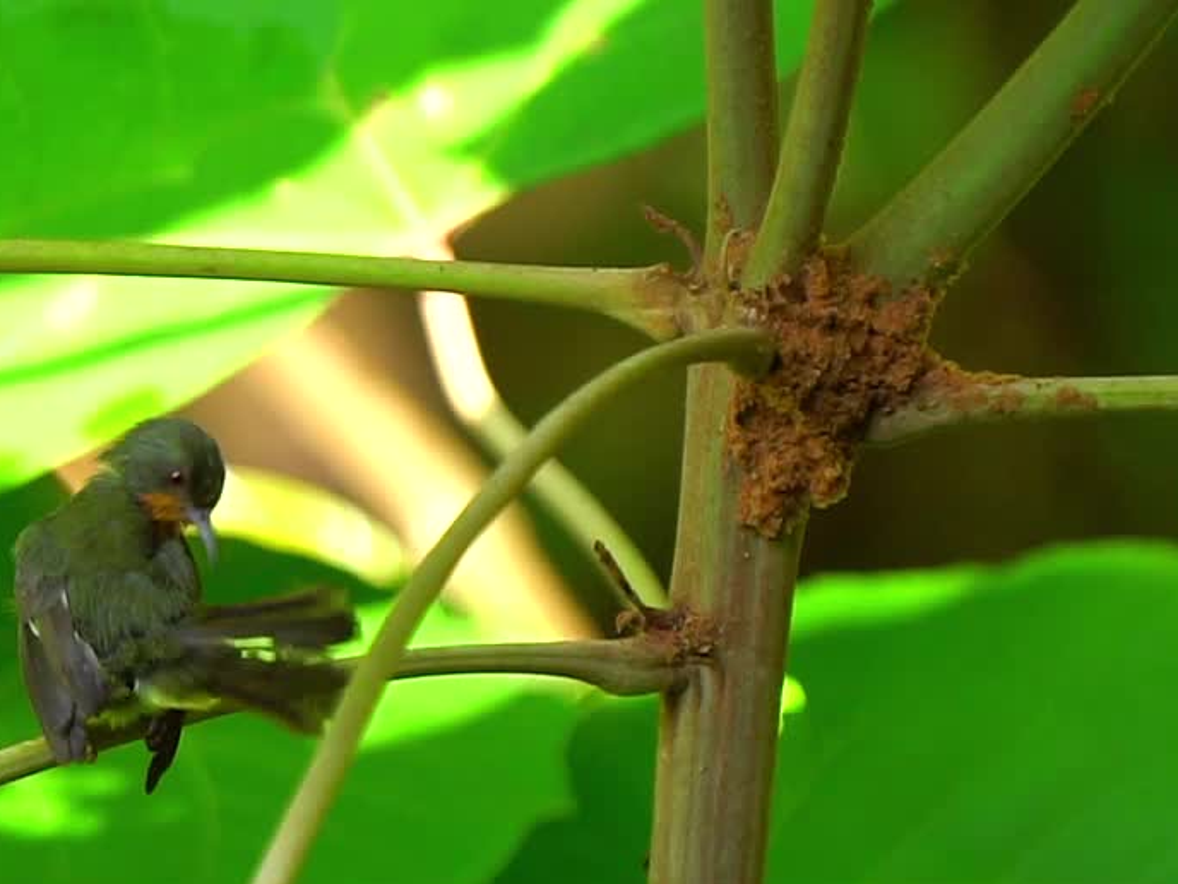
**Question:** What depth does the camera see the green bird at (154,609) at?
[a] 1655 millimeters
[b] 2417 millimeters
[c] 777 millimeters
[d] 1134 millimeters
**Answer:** [c] 777 millimeters

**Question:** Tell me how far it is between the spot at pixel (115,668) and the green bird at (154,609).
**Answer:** 18 millimeters

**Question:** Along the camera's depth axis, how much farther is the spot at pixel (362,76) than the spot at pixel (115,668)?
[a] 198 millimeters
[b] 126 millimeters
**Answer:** [a] 198 millimeters

